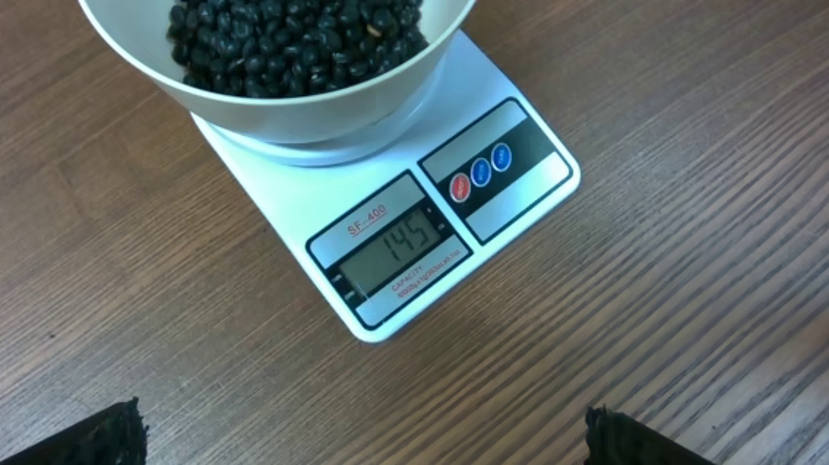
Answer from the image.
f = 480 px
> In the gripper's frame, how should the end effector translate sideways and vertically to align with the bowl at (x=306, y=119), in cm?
left by 2.7, then up by 4.2
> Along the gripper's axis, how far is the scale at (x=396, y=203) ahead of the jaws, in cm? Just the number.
16.3
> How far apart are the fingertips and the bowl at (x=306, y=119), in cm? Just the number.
12.6
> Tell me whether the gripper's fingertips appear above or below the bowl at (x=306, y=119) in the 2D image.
below
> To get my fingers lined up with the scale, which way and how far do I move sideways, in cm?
right by 1.0
